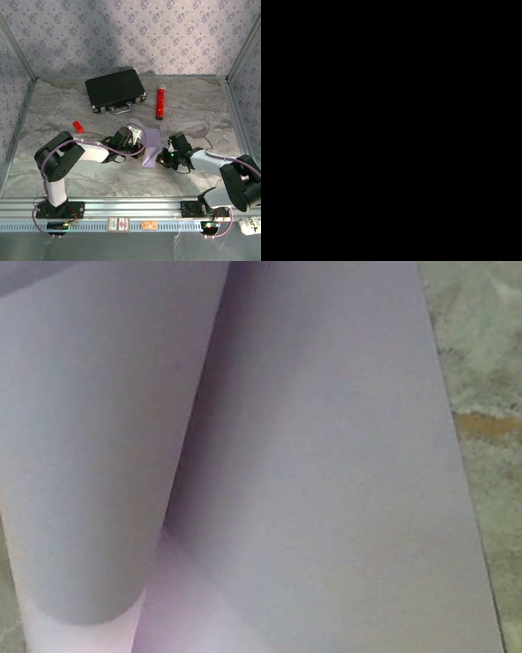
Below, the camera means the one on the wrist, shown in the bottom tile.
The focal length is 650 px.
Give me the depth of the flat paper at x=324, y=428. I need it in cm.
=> 7.8 cm
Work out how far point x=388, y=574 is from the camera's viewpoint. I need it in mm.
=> 79 mm
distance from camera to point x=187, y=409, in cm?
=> 8.9 cm
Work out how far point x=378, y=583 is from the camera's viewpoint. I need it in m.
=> 0.081 m
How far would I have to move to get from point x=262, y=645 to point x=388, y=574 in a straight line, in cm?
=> 3.0 cm
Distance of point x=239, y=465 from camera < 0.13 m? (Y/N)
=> Y
